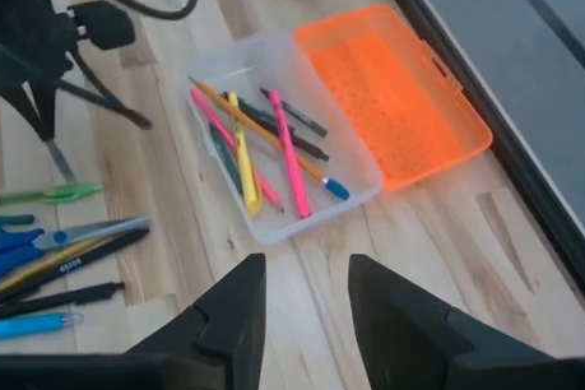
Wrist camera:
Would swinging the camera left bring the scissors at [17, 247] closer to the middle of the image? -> yes
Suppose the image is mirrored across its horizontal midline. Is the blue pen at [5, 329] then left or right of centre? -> left
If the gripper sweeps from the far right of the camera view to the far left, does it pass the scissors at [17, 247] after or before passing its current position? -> after
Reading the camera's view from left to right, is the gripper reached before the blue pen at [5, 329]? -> no
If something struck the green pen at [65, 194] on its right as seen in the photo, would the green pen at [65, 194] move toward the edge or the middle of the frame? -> the edge
